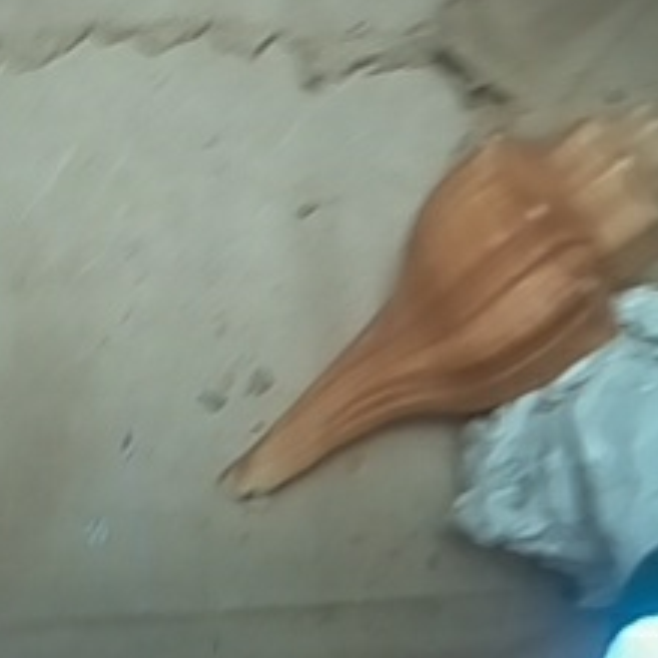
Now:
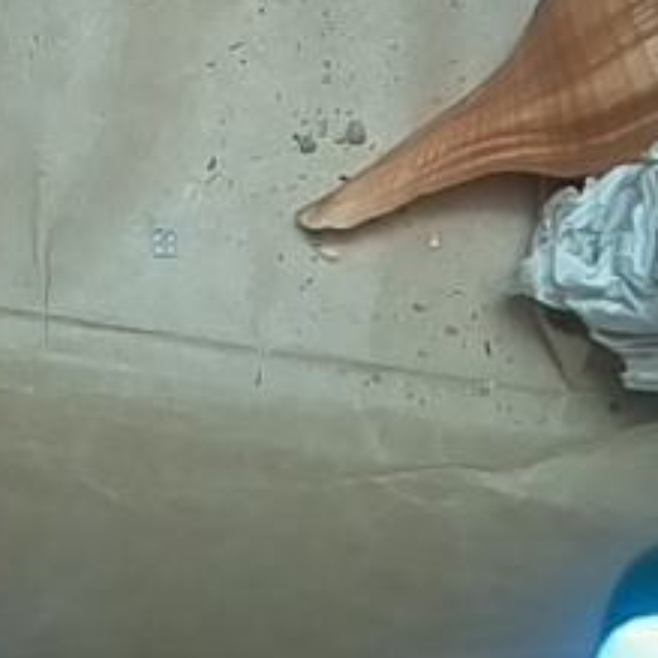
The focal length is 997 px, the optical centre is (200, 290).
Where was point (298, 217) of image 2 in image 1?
[222, 482]
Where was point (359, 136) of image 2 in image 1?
[265, 383]
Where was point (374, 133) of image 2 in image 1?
[279, 376]
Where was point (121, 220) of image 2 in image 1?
[47, 525]
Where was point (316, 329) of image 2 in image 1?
[257, 588]
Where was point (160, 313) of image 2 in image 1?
[104, 609]
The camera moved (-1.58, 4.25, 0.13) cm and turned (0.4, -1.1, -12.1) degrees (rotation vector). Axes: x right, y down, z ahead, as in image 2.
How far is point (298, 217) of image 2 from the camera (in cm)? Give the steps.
Match in image 1: (222, 482)
Lens distortion: small
Corrected for the turn = (222, 482) rotated by (-0.4, 1.1, 12.1) degrees = (200, 492)
Disparity in y = 492 - 217 = 275 px
Pixels from centre = 492 - 290 = 202 px
Depth = (focal length · move down - pixels from centre · move ahead) / disparity = (997 · 4.25 - 202 · 0.13) / 275 = (4237.25 - 26.26) / 275 = 4210.99 / 275 = 15.3 cm
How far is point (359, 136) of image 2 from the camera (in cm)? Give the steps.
Match in image 1: (265, 383)
Lens distortion: small
Corrected for the turn = (265, 383) rotated by (-0.4, 1.1, 12.1) degrees = (262, 404)
Disparity in y = 404 - 136 = 268 px
Pixels from centre = 404 - 290 = 114 px
Depth = (focal length · move down - pixels from centre · move ahead) / disparity = (997 · 4.25 - 114 · 0.13) / 268 = (4237.25 - 14.82) / 268 = 4222.43 / 268 = 15.8 cm
